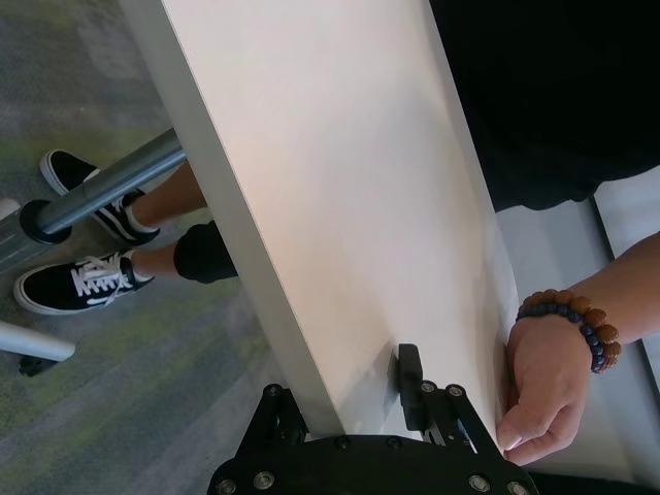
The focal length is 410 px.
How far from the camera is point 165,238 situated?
3.298ft

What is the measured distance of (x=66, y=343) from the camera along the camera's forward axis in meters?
0.716

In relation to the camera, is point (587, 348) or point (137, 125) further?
point (137, 125)

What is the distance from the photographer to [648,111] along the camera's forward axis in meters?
0.379

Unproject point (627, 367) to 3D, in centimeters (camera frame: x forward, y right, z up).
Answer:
(115.6, 85.4, -33.9)

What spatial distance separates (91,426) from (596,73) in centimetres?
93.3

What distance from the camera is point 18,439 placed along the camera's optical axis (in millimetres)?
659

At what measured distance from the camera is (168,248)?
31.24 inches

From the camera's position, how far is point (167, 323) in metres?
0.942

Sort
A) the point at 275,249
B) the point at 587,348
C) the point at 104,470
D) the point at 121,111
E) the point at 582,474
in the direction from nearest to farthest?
1. the point at 275,249
2. the point at 587,348
3. the point at 104,470
4. the point at 121,111
5. the point at 582,474

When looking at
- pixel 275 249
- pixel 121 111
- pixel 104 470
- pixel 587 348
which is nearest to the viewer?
pixel 275 249

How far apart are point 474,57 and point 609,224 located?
892mm

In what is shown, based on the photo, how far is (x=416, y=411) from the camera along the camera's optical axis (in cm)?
14.0

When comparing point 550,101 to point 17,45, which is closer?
point 550,101

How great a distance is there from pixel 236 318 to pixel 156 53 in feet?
3.465

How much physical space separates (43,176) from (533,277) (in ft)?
4.094

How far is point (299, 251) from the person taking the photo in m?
0.138

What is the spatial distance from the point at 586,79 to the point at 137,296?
890 millimetres

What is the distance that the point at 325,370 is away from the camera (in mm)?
136

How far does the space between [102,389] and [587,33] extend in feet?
3.044

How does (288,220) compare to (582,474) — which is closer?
(288,220)

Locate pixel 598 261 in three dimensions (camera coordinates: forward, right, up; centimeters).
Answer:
(112.2, 74.8, -3.2)

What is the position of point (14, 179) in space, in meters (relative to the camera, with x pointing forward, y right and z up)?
(0.755, -0.591, 0.131)
